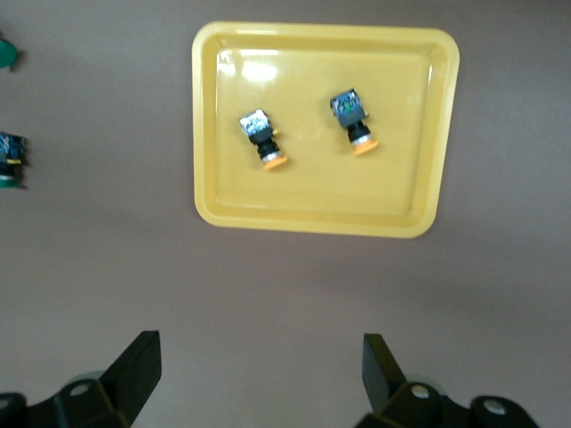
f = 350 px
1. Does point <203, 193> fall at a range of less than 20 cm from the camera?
no
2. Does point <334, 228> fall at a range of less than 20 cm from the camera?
no
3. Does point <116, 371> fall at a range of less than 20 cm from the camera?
yes
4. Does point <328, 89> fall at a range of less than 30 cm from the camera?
no
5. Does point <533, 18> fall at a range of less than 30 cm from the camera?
no
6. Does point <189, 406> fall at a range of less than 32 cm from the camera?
no
